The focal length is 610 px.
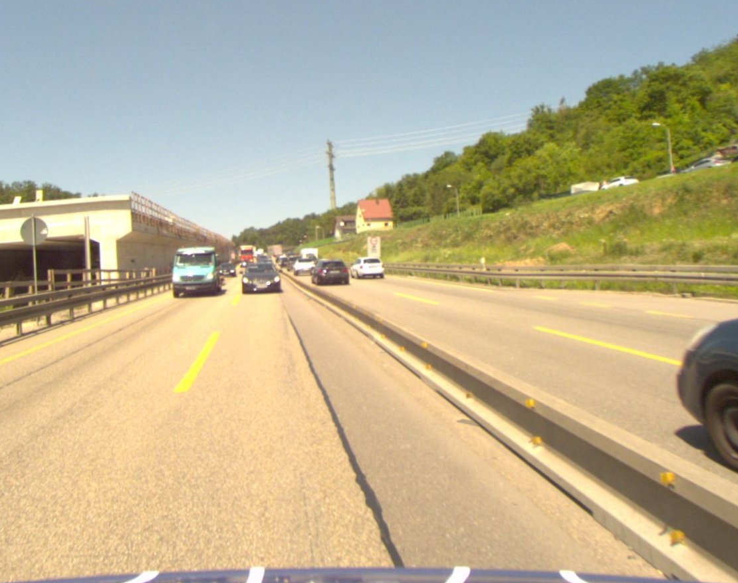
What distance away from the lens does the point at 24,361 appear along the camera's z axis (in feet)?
33.0

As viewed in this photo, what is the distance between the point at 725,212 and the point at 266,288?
29325 millimetres

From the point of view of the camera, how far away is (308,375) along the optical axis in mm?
8697

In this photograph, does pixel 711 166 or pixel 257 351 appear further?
pixel 711 166

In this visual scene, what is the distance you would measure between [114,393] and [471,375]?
4.50 meters

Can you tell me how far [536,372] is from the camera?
891 centimetres

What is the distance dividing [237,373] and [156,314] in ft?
36.8

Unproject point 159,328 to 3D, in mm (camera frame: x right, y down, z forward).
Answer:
(-5389, 966, 14710)

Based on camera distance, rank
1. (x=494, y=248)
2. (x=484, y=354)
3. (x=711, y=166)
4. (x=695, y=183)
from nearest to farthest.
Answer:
(x=484, y=354)
(x=695, y=183)
(x=711, y=166)
(x=494, y=248)

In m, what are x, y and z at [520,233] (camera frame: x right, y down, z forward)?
(14.79, -6.03, 66.34)

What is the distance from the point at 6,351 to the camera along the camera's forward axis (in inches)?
440

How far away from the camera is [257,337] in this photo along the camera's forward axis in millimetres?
12823

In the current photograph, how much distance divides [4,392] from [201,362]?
3.07 metres

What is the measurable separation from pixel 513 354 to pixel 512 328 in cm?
340

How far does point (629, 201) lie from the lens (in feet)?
184

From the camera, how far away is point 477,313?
56.1ft

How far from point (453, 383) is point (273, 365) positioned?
148 inches

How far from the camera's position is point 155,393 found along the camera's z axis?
745cm

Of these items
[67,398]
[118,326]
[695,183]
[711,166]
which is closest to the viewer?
[67,398]

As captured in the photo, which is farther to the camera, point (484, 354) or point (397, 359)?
point (484, 354)

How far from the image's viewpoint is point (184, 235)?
6356 cm

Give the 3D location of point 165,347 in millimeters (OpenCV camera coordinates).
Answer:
(-4120, 1129, 11602)

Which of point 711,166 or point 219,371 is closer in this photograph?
point 219,371
